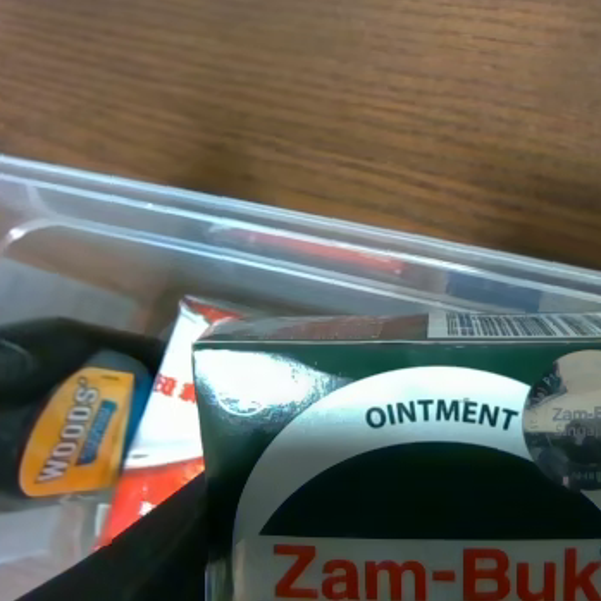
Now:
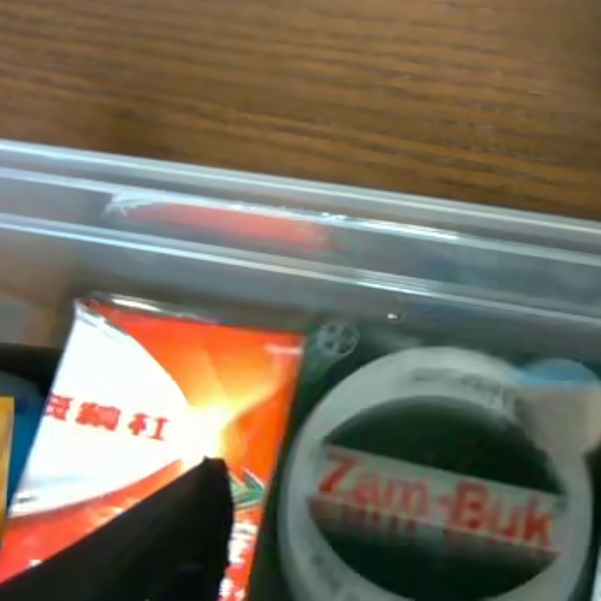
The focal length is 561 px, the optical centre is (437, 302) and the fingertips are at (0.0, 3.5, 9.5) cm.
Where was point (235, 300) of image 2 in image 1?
[297, 304]
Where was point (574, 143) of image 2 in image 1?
[593, 191]
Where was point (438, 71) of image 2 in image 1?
[479, 122]
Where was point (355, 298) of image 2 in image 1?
[403, 310]
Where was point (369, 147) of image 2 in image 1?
[418, 184]
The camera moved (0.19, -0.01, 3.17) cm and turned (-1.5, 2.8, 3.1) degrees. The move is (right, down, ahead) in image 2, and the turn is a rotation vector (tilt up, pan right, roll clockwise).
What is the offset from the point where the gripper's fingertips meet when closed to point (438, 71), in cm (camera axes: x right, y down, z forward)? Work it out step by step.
Same point in image 1: (479, 122)
Lens distortion: small
With the camera's turn undone = (479, 122) rotated by (1.5, -2.8, -3.1) degrees = (442, 105)
Parallax in y = 105 - 71 = 34 px
Pixels from centre = 105 - 302 = -197 px
Depth = (focal length * move down - pixels from centre * move ahead) / parallax = (561 * (-0.01) - (-197) * 3.17) / 34 = (-5.61 - (-624.49)) / 34 = 618.88 / 34 = 18.2 cm
Right of the camera = (x - centre x) * depth / focal length = (438 - 437) * 18.2 / 561 = 0.0 cm
Down from the camera = (y - centre y) * depth / focal length = (71 - 302) * 18.2 / 561 = -7.5 cm
From the fingertips = (right, down, depth) - fingertips = (0.0, -7.5, 18.2) - (0.0, 3.5, 9.5) = (0.0, -11.0, 8.7) cm
Between the fingers? no
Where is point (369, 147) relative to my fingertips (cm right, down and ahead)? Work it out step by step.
Same point in image 1: (418, 184)
Lens distortion: small
With the camera's turn undone = (418, 184) rotated by (1.5, -2.8, -3.1) degrees = (383, 170)
Parallax in y = 170 - 147 = 23 px
Pixels from centre = 170 - 302 = -132 px
Depth = (focal length * move down - pixels from centre * move ahead) / parallax = (561 * (-0.01) - (-132) * 3.17) / 23 = (-5.61 - (-418.44)) / 23 = 412.83 / 23 = 17.9 cm
Right of the camera = (x - centre x) * depth / focal length = (369 - 437) * 17.9 / 561 = -2.2 cm
Down from the camera = (y - centre y) * depth / focal length = (147 - 302) * 17.9 / 561 = -4.9 cm
From the fingertips = (right, down, depth) - fingertips = (-2.2, -4.9, 17.9) - (0.0, 3.5, 9.5) = (-2.2, -8.4, 8.4) cm
Between the fingers? no
